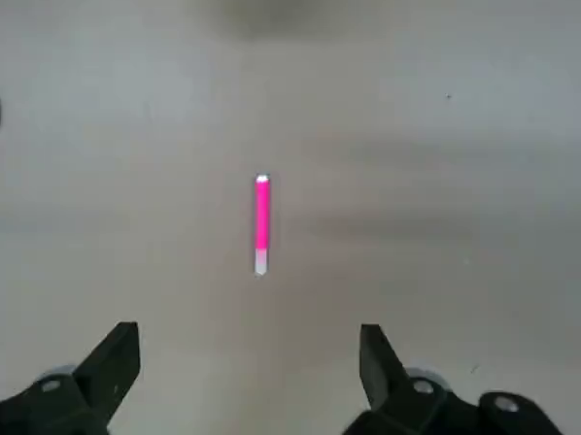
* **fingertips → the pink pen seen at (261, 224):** 33.6 centimeters.
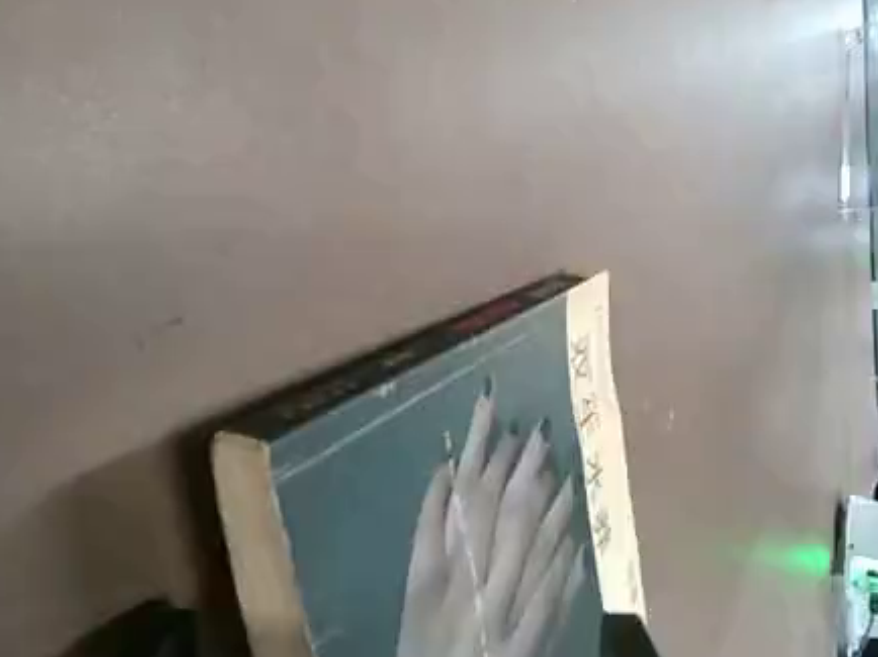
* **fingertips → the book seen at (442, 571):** 3.3 centimeters.
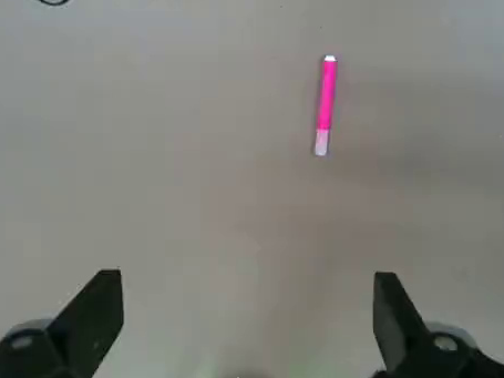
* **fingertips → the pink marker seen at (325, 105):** 42.7 centimeters.
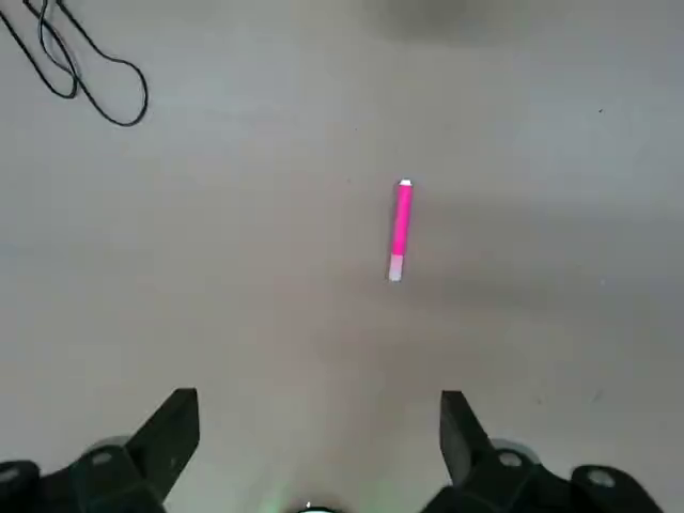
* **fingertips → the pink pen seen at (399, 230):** 39.9 centimeters.
